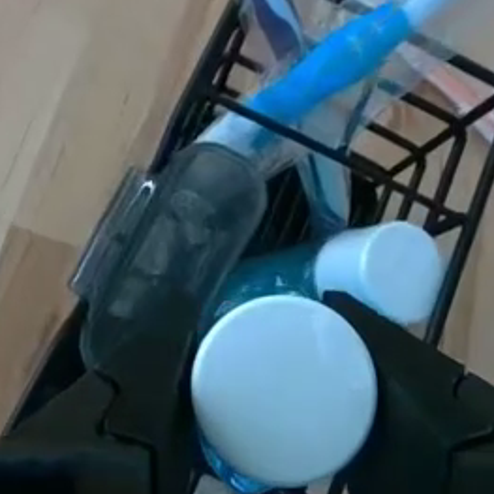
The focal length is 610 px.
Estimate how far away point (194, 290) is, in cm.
13.1
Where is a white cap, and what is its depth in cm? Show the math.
Pixel: (282, 384)
Edges: (284, 297), (284, 487)
Size in the image = 487 − 297 = 190 px
True size ≈ 2.2 cm
Distance = focal length × true size ÷ size in the image = 610 × 2.2 ÷ 190 = 7.1 cm
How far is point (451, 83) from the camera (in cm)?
26.4
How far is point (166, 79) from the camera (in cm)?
24.6
